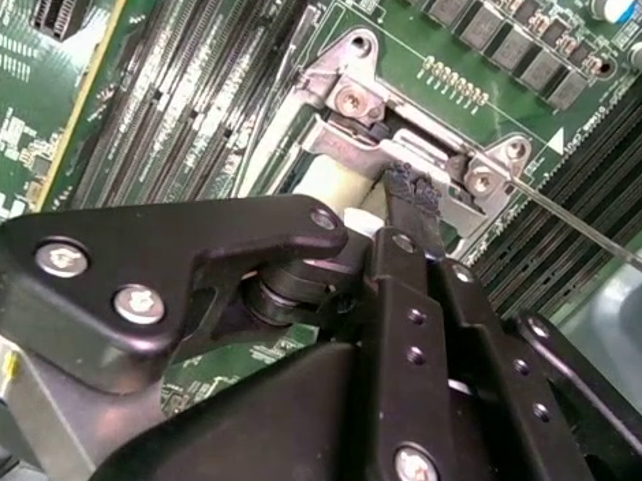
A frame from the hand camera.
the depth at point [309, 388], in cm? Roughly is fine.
8 cm
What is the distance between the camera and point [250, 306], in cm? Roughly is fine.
11 cm
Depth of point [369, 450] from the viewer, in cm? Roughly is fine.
6 cm
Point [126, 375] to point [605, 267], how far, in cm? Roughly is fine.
17 cm
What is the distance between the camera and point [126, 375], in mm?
68 mm
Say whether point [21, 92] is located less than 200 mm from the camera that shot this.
yes
